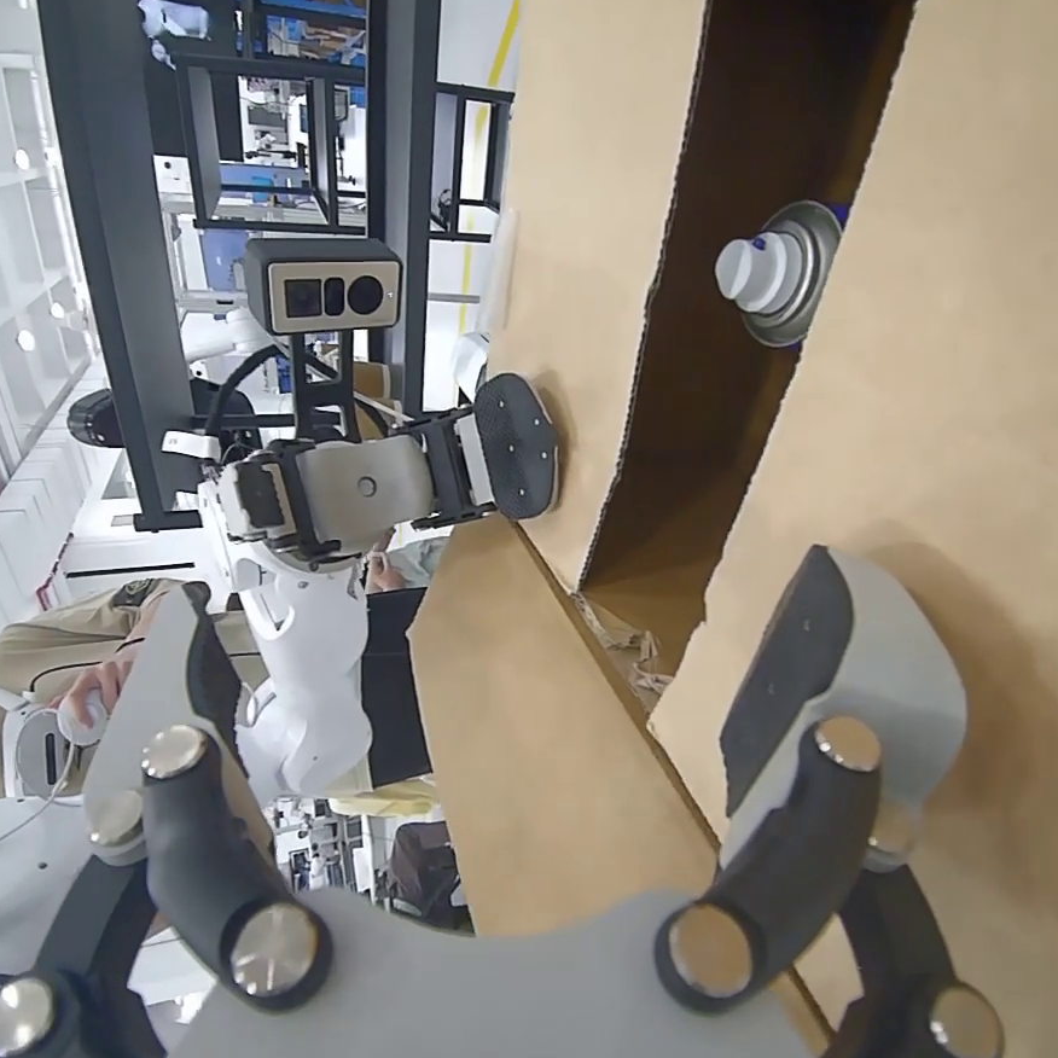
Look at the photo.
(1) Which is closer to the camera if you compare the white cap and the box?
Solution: box
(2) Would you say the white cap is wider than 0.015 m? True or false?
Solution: True.
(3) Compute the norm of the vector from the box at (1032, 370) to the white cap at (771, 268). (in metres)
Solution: 0.10
